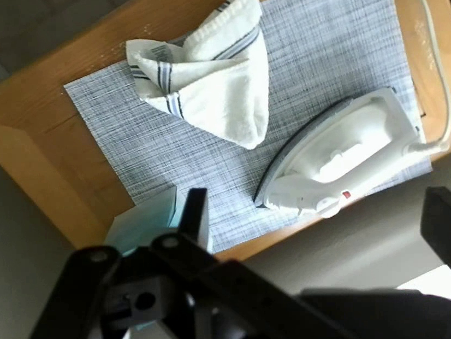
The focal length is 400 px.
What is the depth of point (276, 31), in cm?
52.4
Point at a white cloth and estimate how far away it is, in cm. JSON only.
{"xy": [201, 80], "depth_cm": 47.9}
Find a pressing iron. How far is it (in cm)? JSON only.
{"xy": [359, 142], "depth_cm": 52.8}
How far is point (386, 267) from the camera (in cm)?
56.8
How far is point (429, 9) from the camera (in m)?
0.53
